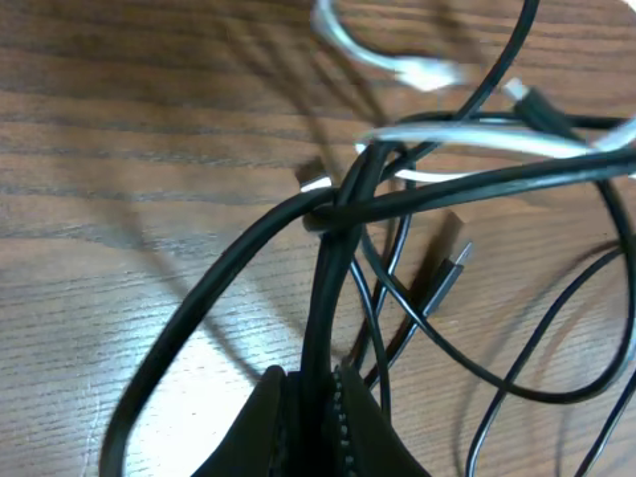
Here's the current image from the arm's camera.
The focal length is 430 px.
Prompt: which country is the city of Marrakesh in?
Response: Marrakesh is in Morocco.

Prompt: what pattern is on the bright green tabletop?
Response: It's brown, with a wood grain

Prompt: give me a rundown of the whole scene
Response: Several black cables are tangled together over a brown wood-grain surface, with some white cable among them. A few connector ends stick out of the tangle. Dark gripper parts show at the bottom edge, and there's a bright glare on the wood at lower left.

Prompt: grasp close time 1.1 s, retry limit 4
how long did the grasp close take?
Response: 1.1 s

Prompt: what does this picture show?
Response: A tangle of black and white cables above a brown wooden surface, with dark gripper parts at the bottom.

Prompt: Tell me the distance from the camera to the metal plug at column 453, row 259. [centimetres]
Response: 21.1cm

